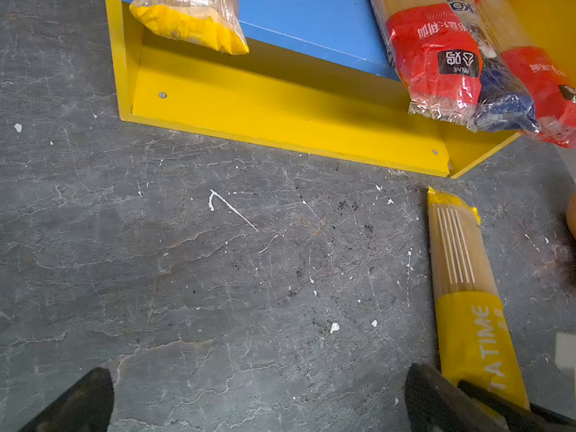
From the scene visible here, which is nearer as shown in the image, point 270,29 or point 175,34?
point 175,34

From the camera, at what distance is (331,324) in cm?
32.7

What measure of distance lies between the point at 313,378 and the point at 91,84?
0.39m

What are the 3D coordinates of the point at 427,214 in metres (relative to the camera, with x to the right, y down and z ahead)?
(0.201, -0.002, 0.463)

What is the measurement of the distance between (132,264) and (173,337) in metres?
0.07

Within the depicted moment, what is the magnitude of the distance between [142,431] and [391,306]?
11.01 inches

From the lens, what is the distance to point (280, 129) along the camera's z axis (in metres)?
0.41

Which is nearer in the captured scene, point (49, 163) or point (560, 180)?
point (49, 163)

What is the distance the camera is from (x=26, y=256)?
9.50 inches

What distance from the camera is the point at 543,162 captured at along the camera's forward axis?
0.67 m

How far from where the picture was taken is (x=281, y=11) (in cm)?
28.3

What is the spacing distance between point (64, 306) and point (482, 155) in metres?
0.55

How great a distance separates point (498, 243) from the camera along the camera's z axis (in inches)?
19.56

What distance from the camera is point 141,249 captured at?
0.28 m

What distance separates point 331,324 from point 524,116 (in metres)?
0.27

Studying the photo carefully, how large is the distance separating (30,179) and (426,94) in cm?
37.0

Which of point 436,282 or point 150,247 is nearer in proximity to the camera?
point 150,247

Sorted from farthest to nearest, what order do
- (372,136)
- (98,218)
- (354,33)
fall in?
(372,136), (354,33), (98,218)

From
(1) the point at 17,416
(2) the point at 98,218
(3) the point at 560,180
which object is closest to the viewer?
(1) the point at 17,416

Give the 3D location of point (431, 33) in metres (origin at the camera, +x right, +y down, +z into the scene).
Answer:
(0.128, -0.155, 0.286)

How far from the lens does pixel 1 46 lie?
1.014 feet

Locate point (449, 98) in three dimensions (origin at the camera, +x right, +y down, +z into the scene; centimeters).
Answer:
(13.8, -9.5, 27.6)

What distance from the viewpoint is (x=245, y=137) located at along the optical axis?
380 mm
